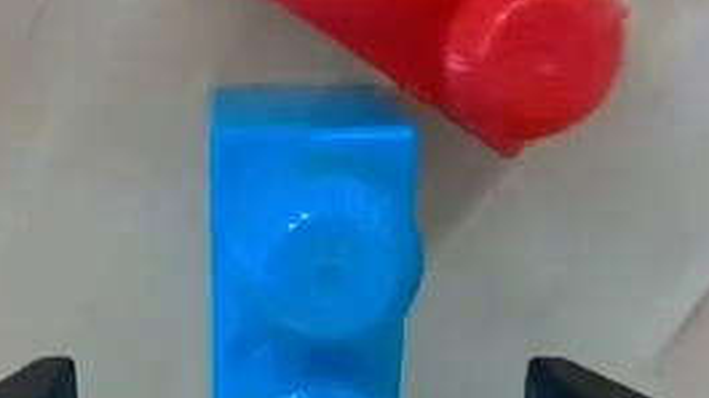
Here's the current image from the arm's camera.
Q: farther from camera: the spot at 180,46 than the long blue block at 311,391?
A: Yes.
